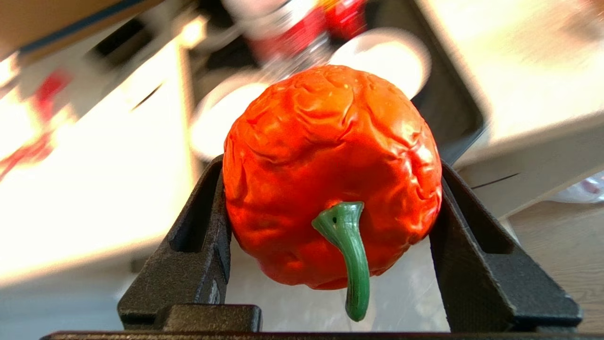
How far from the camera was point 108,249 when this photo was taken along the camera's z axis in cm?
37.6

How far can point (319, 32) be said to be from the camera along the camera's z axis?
32.5cm

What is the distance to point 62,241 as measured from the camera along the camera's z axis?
39.0 centimetres

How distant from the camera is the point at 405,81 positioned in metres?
0.323

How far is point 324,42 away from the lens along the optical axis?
34.4 centimetres

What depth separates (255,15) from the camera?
269 mm

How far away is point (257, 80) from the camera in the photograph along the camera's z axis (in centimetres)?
39.0

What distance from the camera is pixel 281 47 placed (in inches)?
12.07
